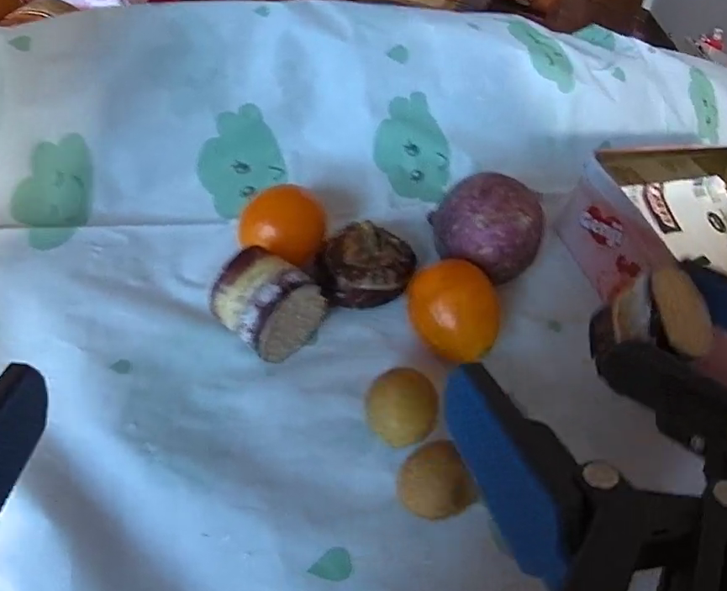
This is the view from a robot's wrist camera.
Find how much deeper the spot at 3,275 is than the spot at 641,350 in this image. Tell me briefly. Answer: Something like 51 mm.
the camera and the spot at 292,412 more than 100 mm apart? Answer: yes
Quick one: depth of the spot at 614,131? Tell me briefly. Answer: 312 mm, roughly.
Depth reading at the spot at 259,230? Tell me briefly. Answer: Somewhere near 201 mm.
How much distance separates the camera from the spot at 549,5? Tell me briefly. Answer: The camera is 2846 mm from the spot at 549,5.
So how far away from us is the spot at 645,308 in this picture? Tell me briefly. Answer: Roughly 136 mm from the viewpoint.
